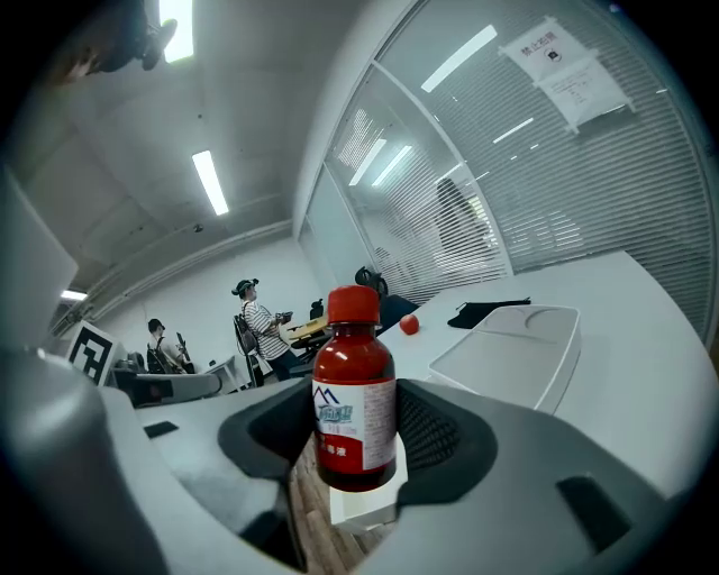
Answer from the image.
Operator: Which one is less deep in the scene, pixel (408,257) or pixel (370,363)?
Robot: pixel (370,363)
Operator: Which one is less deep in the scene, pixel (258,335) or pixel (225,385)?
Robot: pixel (258,335)
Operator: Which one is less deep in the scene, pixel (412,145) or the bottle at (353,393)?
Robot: the bottle at (353,393)
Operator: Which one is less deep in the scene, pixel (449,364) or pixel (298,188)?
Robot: pixel (449,364)
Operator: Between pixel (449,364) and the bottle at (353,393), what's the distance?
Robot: 10.3 inches
